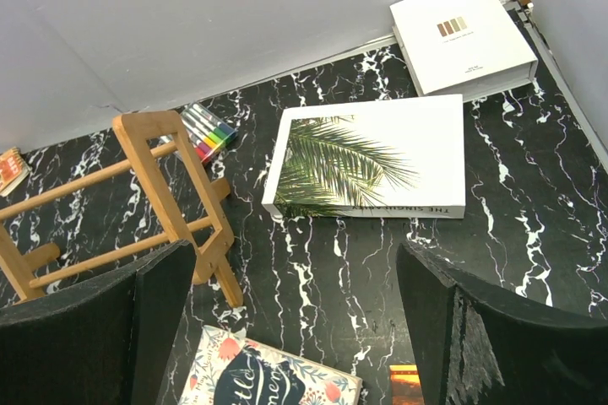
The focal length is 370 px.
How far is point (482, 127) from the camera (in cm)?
52.0
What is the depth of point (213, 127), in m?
0.661
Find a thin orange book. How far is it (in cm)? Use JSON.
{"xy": [8, 169], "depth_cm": 79.2}
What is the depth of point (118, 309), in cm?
9.1
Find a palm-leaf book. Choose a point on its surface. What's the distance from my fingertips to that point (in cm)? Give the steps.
Where the fingertips would meet: pixel (292, 249), depth ≈ 14.9 cm
Palm-leaf book: pixel (369, 159), depth ≈ 50.3 cm
Ahead = object depth - fingertip depth = 50.3 - 14.9 = 35.4 cm
Right of the fingertips ≈ 8.7 cm
Down from the fingertips ≈ -8.1 cm
Total distance = √(ahead² + right² + down²) = √(35.4² + 8.7² + (-8.1)²) = 37.3 cm
